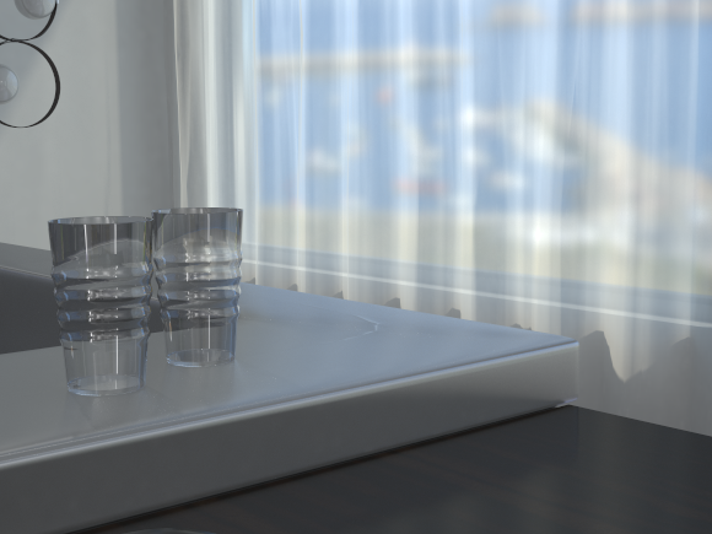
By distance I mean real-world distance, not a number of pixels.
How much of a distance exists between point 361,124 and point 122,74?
164 centimetres

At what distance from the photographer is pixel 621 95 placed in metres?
3.37

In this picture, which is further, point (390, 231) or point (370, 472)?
point (390, 231)

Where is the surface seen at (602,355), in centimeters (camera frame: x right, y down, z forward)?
(81, 29, 358)

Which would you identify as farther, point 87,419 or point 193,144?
point 193,144

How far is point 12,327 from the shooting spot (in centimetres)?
150

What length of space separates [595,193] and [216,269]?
287 centimetres

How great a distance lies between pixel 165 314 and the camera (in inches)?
32.9

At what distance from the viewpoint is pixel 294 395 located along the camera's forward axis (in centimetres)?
75

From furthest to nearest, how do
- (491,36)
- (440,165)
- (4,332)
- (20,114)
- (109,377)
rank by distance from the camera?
(20,114) > (440,165) > (491,36) > (4,332) > (109,377)

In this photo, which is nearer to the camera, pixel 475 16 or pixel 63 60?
pixel 475 16

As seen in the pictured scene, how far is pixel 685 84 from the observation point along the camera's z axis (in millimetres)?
3267

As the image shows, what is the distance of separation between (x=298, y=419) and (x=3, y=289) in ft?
2.95

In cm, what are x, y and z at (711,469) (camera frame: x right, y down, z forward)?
(25, 14, 76)

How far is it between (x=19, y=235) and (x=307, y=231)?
4.78ft

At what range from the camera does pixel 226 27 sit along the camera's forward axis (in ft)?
16.2

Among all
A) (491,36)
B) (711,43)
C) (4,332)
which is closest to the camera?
(4,332)

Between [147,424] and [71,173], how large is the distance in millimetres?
4738

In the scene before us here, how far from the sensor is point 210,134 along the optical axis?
5170 mm

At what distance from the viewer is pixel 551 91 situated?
11.7 ft

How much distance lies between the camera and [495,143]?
3781mm

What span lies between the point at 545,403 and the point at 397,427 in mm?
174

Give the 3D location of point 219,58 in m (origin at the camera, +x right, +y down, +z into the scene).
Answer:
(-0.63, -0.95, 4.97)
